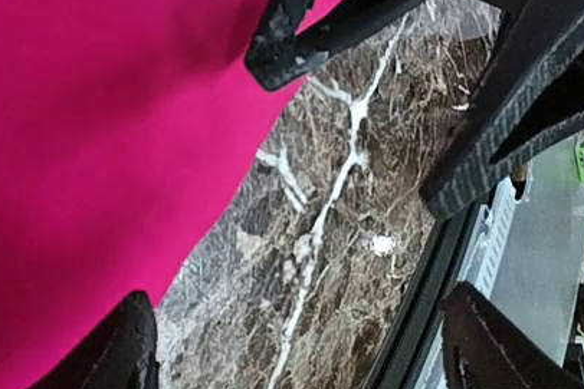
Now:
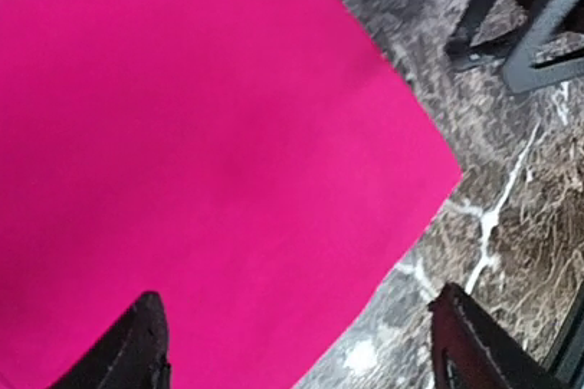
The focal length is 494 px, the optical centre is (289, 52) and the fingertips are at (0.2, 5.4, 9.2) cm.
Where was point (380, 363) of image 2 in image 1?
[241, 283]
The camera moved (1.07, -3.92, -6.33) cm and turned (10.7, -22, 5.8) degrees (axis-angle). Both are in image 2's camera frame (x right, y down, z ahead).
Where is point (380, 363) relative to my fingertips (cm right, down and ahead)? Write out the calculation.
In image 1: (241, 283)
Lens distortion: too large to triangulate
Depth: about 22.2 cm
Right of the camera: about 4.8 cm
Down from the camera: about 16.5 cm
From the fingertips = (right, down, depth) - fingertips = (4.8, 16.5, 22.2) - (0.2, 5.4, 9.2) = (4.6, 11.1, 13.0) cm
Between the fingers? no
